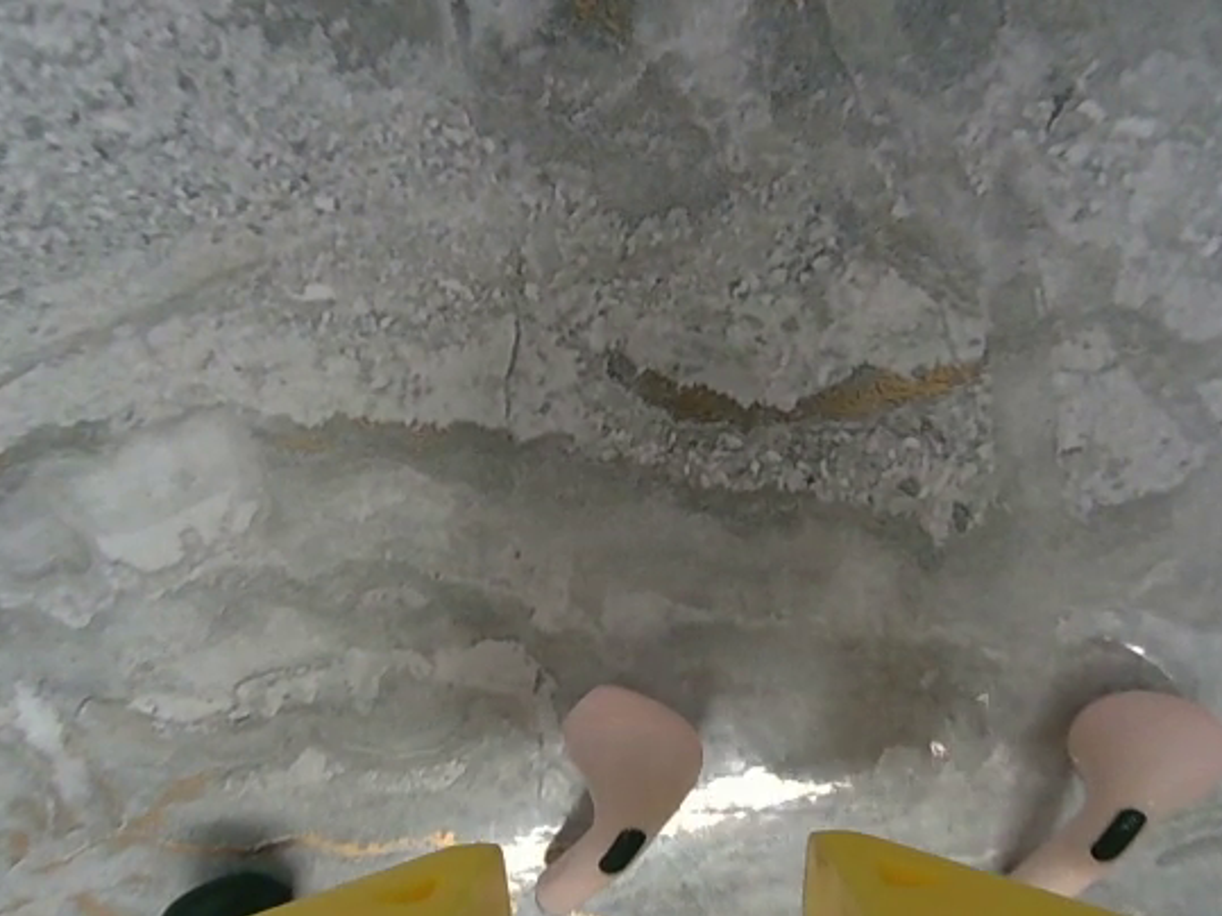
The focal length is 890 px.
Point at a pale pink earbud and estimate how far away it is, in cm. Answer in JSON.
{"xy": [1150, 753], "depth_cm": 9.4}
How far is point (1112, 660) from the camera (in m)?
0.102
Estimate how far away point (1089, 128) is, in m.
0.087
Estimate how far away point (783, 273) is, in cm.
9.3
